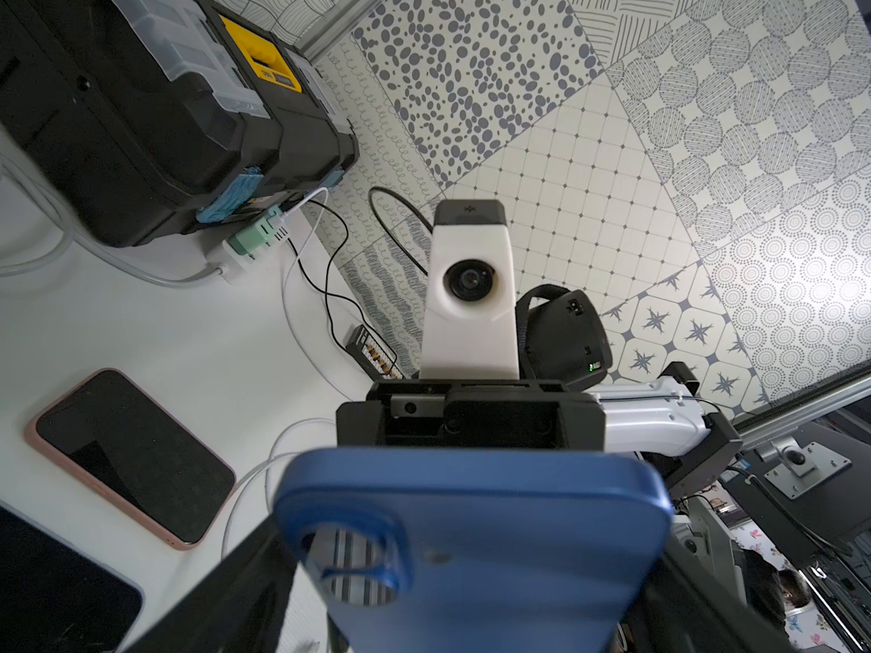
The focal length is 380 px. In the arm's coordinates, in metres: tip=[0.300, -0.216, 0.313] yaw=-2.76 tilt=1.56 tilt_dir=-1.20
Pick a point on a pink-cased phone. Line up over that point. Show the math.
Pink-cased phone: at (35, 440)
Where the gripper would land: below the picture
Offset right in the picture: about -0.077 m
Offset up in the picture: about 0.135 m
Picture right, in the arm's axes = (cos(yaw), sin(yaw)) = (cos(-2.76), sin(-2.76)) = (-0.928, -0.372)
Picture up, in the arm's axes = (-sin(yaw), cos(yaw)) = (0.372, -0.928)
Move = offset right * picture right + offset up * picture up = -0.077 * (-0.928, -0.372) + 0.135 * (0.372, -0.928) = (0.122, -0.097) m
New position = tip + move = (0.300, -0.216) + (0.122, -0.097) = (0.422, -0.313) m
Length of the move = sqrt(0.122^2 + (-0.097)^2) = 0.156 m
Lined up to begin with (within 0.02 m)? 0.156 >= 0.02, so no
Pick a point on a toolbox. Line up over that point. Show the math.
Toolbox: at (175, 118)
Where the gripper would land: below the picture
Offset right in the picture: about -0.199 m
Offset up in the picture: about 0.301 m
Picture right, in the arm's axes = (cos(yaw), sin(yaw)) = (cos(-2.76), sin(-2.76)) = (-0.928, -0.372)
Picture up, in the arm's axes = (-sin(yaw), cos(yaw)) = (0.372, -0.928)
Move = offset right * picture right + offset up * picture up = -0.199 * (-0.928, -0.372) + 0.301 * (0.372, -0.928) = (0.297, -0.205) m
New position = tip + move = (0.300, -0.216) + (0.297, -0.205) = (0.597, -0.421) m
Length of the move = sqrt(0.297^2 + (-0.205)^2) = 0.361 m
Lined up to begin with (within 0.02 m)? 0.361 >= 0.02, so no
